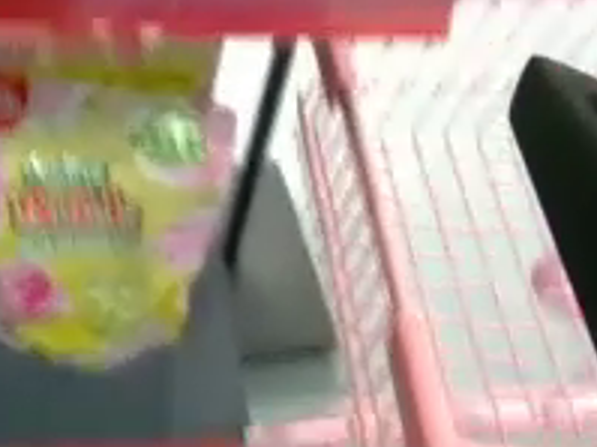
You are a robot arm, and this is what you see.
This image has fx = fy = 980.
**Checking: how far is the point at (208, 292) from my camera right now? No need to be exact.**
The depth is 72cm.

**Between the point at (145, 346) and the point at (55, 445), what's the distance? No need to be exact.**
About 9cm.

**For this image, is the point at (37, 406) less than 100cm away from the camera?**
yes

